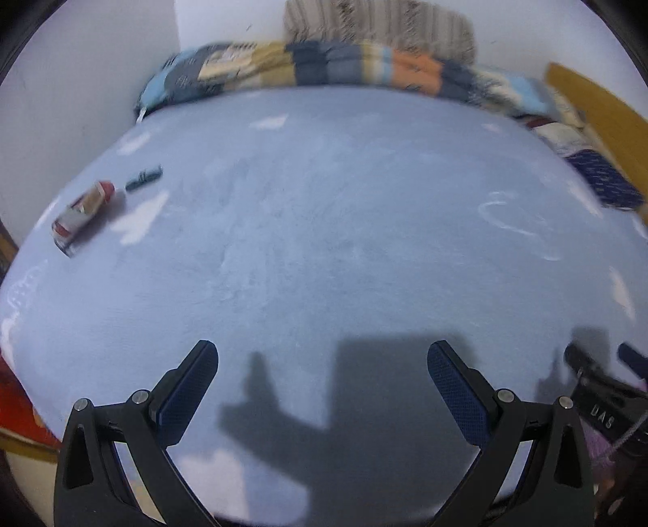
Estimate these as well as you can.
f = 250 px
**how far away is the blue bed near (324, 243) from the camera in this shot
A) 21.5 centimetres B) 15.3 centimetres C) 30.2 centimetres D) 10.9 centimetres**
A

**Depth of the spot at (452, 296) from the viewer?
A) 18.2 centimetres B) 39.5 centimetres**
A

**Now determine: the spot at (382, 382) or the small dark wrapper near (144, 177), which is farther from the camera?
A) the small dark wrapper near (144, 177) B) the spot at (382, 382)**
A

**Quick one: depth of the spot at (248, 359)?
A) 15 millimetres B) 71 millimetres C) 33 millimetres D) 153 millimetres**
D

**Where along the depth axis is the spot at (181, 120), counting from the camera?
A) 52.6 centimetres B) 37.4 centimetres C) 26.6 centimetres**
A

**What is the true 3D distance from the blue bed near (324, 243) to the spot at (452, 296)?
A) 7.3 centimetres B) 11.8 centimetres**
B

